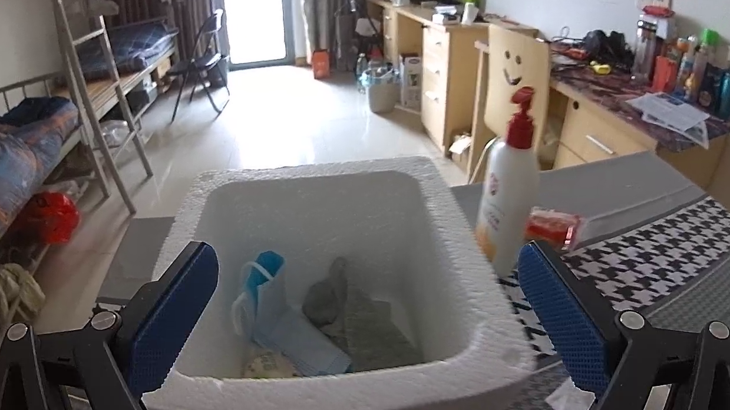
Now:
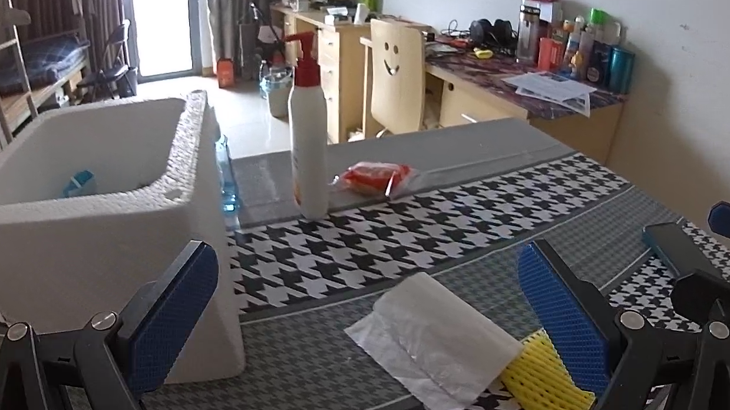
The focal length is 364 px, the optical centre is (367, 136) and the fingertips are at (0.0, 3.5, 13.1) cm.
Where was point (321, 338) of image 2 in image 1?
[525, 409]
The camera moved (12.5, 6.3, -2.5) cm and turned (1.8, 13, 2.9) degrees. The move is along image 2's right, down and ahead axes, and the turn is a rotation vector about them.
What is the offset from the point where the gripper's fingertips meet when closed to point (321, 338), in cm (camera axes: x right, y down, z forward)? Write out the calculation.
Same point in image 1: (525, 409)
Lens distortion: too large to triangulate
Depth ≈ 25.3 cm
Right of the camera ≈ -3.6 cm
Down from the camera ≈ 15.9 cm
Offset = (right, down, depth) - fingertips = (-3.6, 15.9, 25.3) - (0.0, 3.5, 13.1) = (-3.6, 12.4, 12.2) cm
Between the fingers? no
